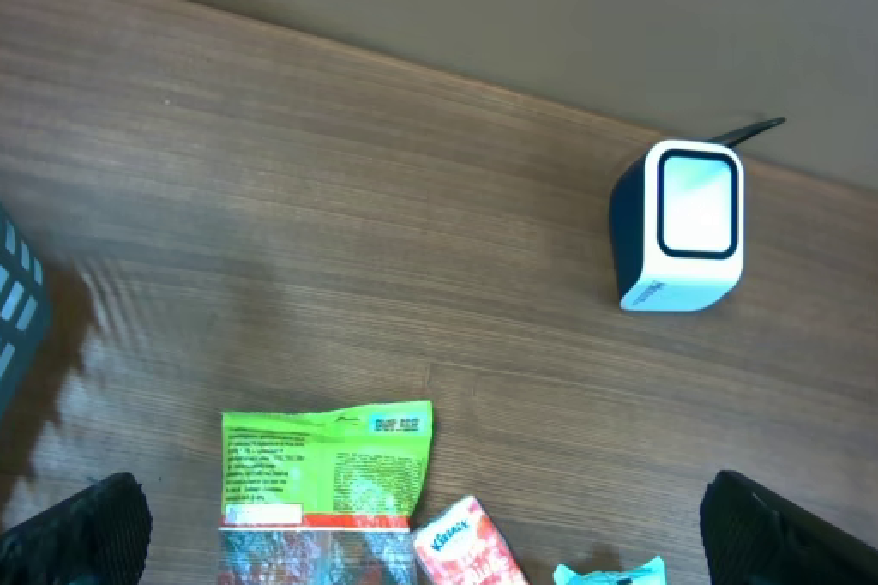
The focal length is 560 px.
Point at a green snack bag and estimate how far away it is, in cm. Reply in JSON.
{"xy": [326, 469], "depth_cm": 36.3}
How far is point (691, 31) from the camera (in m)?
0.445
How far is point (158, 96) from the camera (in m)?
0.463
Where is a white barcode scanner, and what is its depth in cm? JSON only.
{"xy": [676, 199], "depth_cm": 42.8}
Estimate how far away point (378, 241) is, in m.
0.455
